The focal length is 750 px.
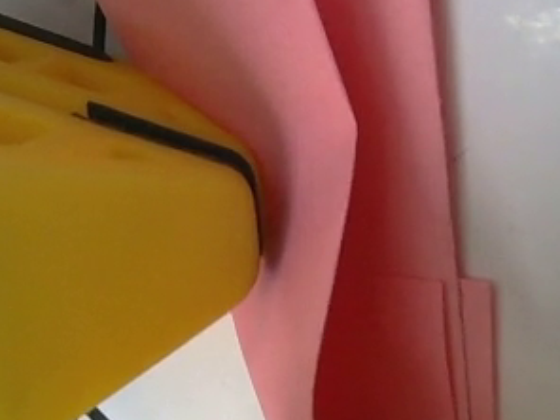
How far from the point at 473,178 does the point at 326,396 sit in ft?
0.114

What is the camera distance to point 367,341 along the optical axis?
0.289ft

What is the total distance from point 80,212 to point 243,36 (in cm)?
3.2

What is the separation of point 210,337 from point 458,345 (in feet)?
0.151

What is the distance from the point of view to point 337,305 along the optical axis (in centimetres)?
9.1

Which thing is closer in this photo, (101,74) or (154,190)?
(154,190)

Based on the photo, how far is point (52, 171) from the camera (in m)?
0.070

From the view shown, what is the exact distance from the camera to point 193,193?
0.079 meters

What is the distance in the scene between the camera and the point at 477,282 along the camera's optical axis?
3.06 inches

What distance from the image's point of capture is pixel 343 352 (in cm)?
9.1

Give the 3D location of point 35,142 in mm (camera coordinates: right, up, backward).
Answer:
(-24, 7, -75)

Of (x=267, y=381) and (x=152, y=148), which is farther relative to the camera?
(x=267, y=381)

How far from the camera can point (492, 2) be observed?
7.3 cm

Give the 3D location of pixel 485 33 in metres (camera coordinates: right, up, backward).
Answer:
(0.021, 0.018, -0.075)

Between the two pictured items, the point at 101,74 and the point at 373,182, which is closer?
the point at 373,182

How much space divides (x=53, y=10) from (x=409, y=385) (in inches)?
3.79

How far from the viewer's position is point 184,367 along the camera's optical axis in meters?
0.121

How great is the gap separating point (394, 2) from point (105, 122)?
3.8cm

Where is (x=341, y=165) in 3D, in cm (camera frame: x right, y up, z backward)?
(0.7, 0.5, -8.3)

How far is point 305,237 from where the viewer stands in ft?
0.289
